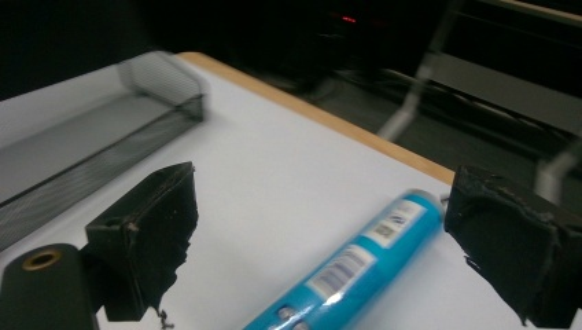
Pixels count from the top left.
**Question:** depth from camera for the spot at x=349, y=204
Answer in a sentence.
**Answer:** Looking through the camera, the spot at x=349, y=204 is about 38.2 cm away.

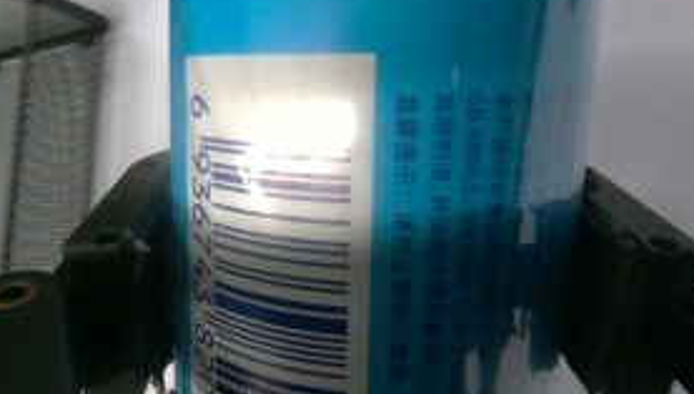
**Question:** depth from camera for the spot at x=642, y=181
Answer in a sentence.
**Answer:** Looking through the camera, the spot at x=642, y=181 is about 18.6 cm away.

